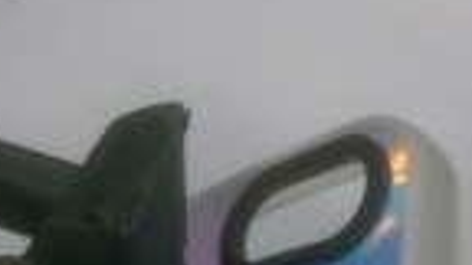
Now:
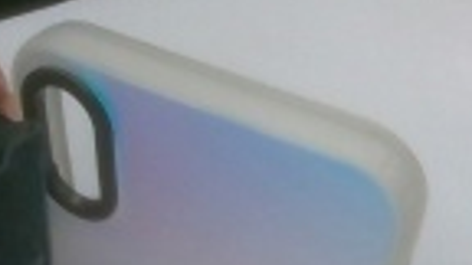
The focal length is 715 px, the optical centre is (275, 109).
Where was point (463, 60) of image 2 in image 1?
out of view
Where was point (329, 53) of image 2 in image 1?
out of view
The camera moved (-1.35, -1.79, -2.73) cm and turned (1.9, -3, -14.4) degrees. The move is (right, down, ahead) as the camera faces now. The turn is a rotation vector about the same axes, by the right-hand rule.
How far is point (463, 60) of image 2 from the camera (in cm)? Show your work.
In image 1: out of view, so can't triangulate
Estimated depth: about 42.6 cm
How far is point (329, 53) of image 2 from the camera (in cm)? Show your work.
In image 1: out of view, so can't triangulate
Estimated depth: about 44.2 cm
